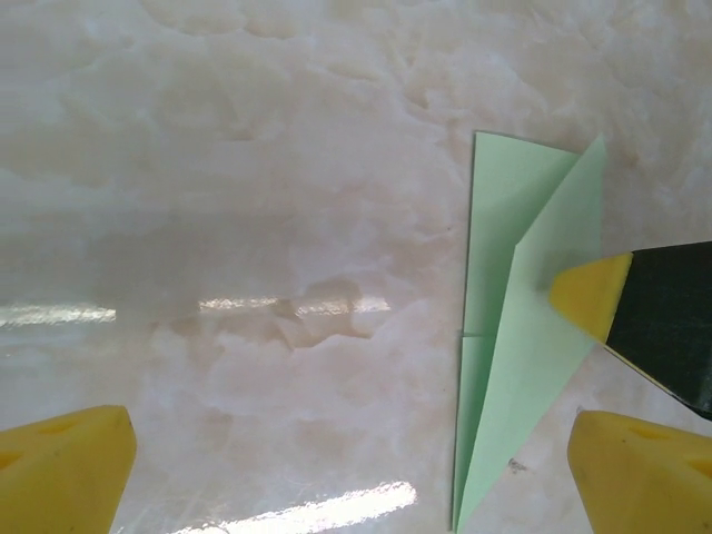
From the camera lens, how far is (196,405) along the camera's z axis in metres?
0.16

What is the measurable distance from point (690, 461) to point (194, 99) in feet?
0.58

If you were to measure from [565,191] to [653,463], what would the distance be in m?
0.20

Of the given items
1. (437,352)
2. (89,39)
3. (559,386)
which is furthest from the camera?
(559,386)

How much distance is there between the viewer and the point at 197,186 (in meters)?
0.16

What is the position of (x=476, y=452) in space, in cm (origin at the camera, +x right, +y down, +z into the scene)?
(6.1, 8.7, 20.8)

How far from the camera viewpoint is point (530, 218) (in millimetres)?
229

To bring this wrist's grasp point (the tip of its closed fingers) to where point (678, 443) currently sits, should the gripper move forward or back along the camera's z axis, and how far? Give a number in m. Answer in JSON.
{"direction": "back", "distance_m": 0.019}

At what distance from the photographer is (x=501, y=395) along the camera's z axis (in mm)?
216

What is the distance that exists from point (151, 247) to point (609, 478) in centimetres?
14.9

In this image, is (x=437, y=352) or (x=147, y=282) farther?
(x=437, y=352)

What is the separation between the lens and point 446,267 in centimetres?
20.7

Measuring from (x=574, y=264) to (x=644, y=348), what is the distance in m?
0.10

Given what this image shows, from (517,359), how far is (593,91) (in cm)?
16.4

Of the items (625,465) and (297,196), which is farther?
(297,196)

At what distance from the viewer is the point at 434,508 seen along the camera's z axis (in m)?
0.20

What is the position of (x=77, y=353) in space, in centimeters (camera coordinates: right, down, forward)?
(-9.2, 2.8, 14.6)

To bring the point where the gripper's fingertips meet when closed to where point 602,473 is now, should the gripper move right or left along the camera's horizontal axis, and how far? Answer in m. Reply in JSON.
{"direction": "right", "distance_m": 0.048}

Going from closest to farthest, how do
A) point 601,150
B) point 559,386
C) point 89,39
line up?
point 89,39, point 559,386, point 601,150

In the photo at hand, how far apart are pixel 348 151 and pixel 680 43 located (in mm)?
264

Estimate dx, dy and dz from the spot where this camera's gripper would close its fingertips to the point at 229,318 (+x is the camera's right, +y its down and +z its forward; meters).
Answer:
(-0.046, -0.016, 0.073)

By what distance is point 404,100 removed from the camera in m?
0.20

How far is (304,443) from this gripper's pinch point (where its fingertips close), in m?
0.09

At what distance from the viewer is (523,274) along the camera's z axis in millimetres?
225

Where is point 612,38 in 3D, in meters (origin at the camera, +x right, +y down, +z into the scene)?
(0.160, -0.141, 0.263)

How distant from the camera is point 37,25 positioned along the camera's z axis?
0.14m

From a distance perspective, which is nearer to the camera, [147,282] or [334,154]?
[147,282]
